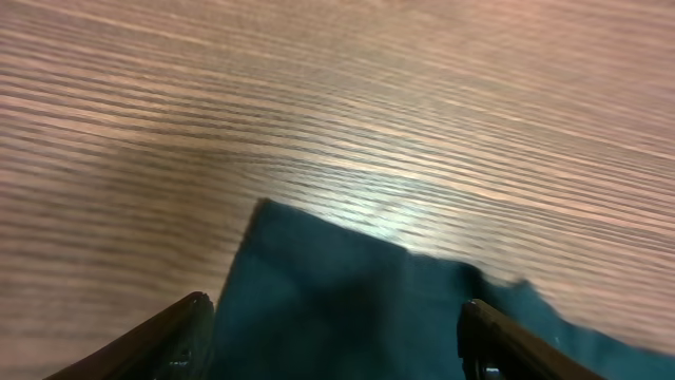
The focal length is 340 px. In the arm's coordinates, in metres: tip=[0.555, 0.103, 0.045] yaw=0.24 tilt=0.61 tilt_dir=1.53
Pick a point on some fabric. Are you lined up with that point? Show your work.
Fabric: pixel (339, 309)
Going straight down, the gripper lands at: (313, 286)
Offset right in the picture ≈ 0.011 m
Offset up in the picture ≈ -0.010 m
Picture right, in the arm's axes = (cos(yaw), sin(yaw)) = (cos(0.24), sin(0.24)) = (0.971, 0.238)
Picture up, in the arm's axes = (-sin(yaw), cos(yaw)) = (-0.238, 0.971)
Move = offset right · picture right + offset up · picture up = 0.011 · (0.971, 0.238) + (-0.010) · (-0.238, 0.971) = (0.013, -0.007) m
Goal = tip + move = (0.555, 0.103) + (0.013, -0.007) = (0.568, 0.096) m
Length of the move = √(0.013² + (-0.007)²) = 0.015 m
Lined up (within 0.02 m)? 0.015 < 0.02, so yes
